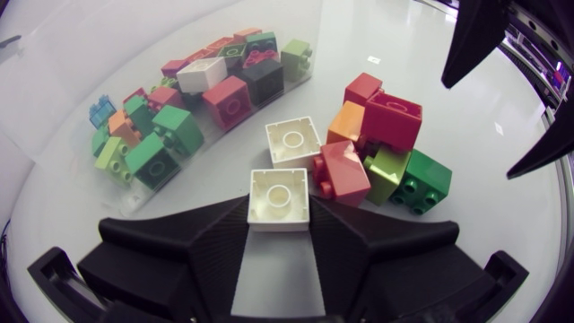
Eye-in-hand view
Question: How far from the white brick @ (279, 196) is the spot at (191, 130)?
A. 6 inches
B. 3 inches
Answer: B

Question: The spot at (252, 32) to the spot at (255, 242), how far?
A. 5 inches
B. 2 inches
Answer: A

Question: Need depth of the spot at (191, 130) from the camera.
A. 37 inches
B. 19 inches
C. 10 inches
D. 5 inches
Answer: D

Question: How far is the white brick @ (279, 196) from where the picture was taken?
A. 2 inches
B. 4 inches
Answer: B

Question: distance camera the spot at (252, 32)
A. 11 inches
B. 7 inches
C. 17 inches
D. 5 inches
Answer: D

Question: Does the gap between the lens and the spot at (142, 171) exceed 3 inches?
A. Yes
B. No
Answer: A

